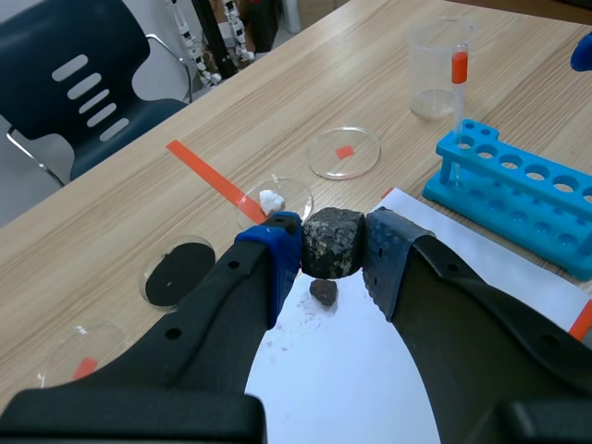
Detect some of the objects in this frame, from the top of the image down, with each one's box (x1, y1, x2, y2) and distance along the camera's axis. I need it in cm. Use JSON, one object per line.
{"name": "dark blue chair", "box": [0, 0, 191, 186], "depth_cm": 100.1}
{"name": "clear plastic beaker", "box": [409, 17, 475, 117], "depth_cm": 45.6}
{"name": "blue test tube rack", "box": [423, 119, 592, 280], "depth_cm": 33.9}
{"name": "clear petri dish", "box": [307, 127, 381, 179], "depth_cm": 46.6}
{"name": "clear petri dish", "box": [237, 178, 314, 229], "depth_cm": 43.4}
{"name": "white paper sheet", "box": [247, 190, 589, 444], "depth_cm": 30.2}
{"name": "white cotton piece", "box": [259, 190, 285, 216], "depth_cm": 42.0}
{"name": "clear petri dish", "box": [139, 236, 216, 311], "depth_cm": 40.4}
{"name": "clear petri dish", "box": [37, 323, 127, 388], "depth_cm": 36.5}

